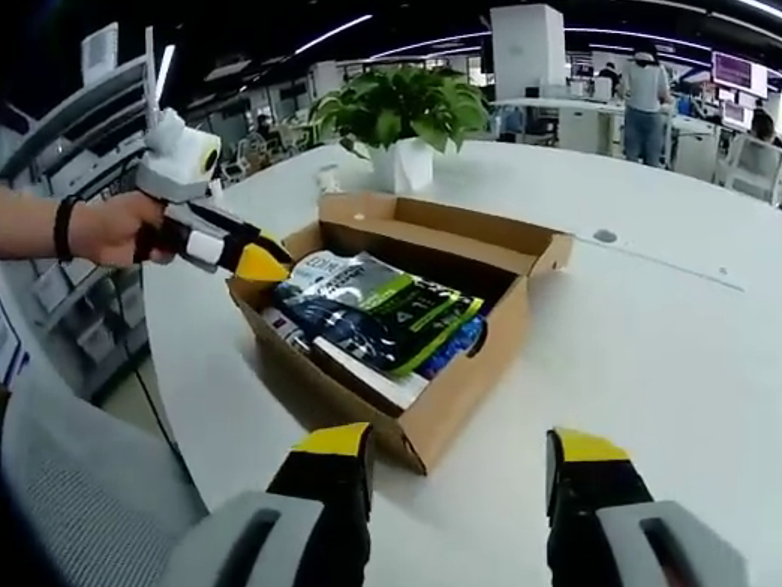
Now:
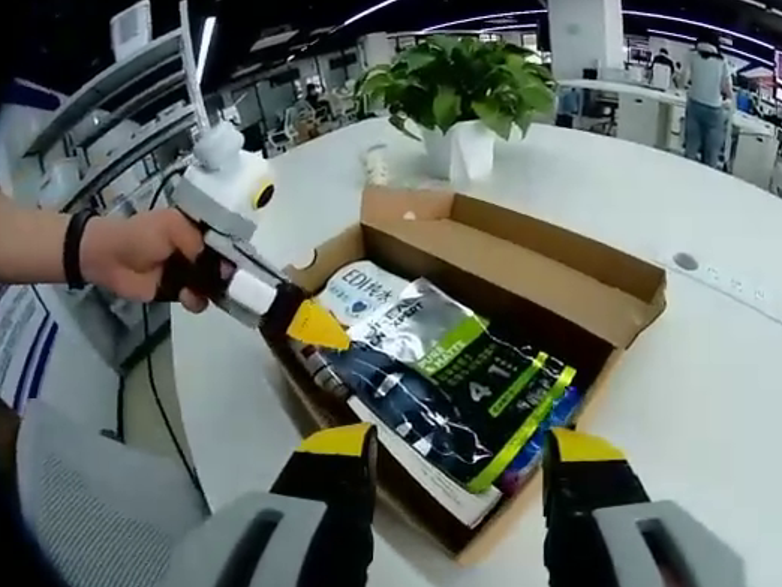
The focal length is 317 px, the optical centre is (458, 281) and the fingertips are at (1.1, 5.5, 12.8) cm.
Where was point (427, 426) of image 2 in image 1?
[363, 340]
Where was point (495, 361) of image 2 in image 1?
[417, 299]
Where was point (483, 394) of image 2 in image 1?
[406, 318]
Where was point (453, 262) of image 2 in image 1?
[390, 236]
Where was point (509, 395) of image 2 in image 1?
[427, 318]
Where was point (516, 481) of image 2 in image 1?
[433, 369]
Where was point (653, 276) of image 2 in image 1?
[552, 233]
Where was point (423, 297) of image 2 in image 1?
[365, 264]
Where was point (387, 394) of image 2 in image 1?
[334, 324]
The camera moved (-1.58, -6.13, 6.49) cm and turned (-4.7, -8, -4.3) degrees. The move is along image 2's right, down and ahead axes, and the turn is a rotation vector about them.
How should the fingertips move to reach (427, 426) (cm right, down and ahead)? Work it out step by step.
In image 1: (363, 340)
Lens distortion: small
With the camera's turn undone = (363, 340) rotated by (4.7, 8, 4.3) degrees = (407, 307)
Parallax in y = 307 - 426 = -119 px
Pixels from centre = 307 - 281 = 26 px
Depth = (focal length · move down - pixels from centre · move ahead) / parallax = (317 · (-6.13) - 26 · 6.49) / (-119) = (-1943.21 - 168.74) / (-119) = -2111.95 / (-119) = 17.7 cm
Right of the camera ≈ -1.9 cm
Down from the camera ≈ 8.7 cm
Offset = (right, down, depth) - fingertips = (-1.9, 8.7, 17.7) - (1.1, 5.5, 12.8) = (-3.0, 3.2, 4.9) cm
Is that point where the fingertips would close? no
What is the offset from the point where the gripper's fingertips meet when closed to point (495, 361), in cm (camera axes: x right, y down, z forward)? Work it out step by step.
In image 1: (417, 299)
Lens distortion: small
With the camera's turn undone = (417, 299) rotated by (4.7, 8, 4.3) degrees = (461, 271)
Parallax in y = 271 - 361 = -90 px
Pixels from centre = 271 - 281 = -10 px
Depth = (focal length · move down - pixels from centre · move ahead) / parallax = (317 · (-6.13) - (-10) · 6.49) / (-90) = (-1943.21 - (-64.9)) / (-90) = -1878.31 / (-90) = 20.9 cm
Right of the camera = (x - centre x) · depth / focal length = (495 - 458) · 20.9 / 317 = 2.4 cm
Down from the camera = (y - centre y) · depth / focal length = (361 - 281) · 20.9 / 317 = 5.3 cm
Offset = (right, down, depth) - fingertips = (2.4, 5.3, 20.9) - (1.1, 5.5, 12.8) = (1.3, -0.2, 8.1) cm
Is that point where the fingertips would close? no
